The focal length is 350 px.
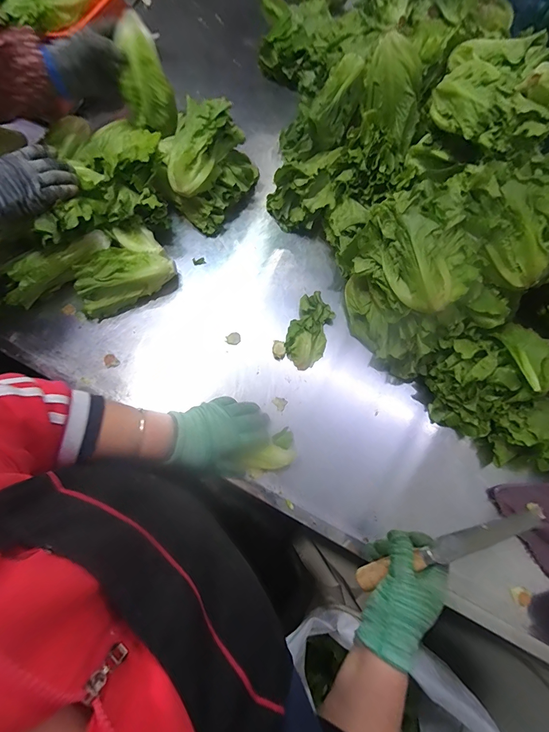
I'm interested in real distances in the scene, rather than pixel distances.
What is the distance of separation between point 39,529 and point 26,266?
1.544 ft

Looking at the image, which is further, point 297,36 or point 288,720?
point 297,36

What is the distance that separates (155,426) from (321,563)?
2.180 ft

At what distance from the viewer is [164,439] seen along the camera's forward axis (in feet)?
1.37

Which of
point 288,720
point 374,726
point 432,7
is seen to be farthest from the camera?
point 432,7

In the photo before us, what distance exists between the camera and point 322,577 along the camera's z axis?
0.83 m

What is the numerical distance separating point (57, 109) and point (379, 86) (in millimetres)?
556

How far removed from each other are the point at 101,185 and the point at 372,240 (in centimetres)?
43.2

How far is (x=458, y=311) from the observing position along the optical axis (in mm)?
520

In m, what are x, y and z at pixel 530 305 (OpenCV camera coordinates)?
(0.424, -0.101, 0.573)

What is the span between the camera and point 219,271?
60.5 cm

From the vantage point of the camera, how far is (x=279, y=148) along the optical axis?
684 mm

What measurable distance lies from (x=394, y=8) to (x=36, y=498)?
0.96 metres

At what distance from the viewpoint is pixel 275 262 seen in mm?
613

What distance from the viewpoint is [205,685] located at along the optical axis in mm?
214

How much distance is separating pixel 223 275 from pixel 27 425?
1.264 feet

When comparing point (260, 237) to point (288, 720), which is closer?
point (288, 720)

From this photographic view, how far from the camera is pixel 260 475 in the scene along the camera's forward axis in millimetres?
503

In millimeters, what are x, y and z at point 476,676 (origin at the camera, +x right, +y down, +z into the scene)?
(452, 695, 776)

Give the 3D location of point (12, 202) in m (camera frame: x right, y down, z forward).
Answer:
(-0.364, -0.228, 0.480)

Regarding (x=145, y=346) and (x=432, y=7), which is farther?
(x=432, y=7)

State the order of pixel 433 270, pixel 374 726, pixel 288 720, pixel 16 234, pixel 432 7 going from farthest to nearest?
1. pixel 432 7
2. pixel 16 234
3. pixel 433 270
4. pixel 374 726
5. pixel 288 720

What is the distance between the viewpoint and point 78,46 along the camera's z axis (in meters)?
0.53
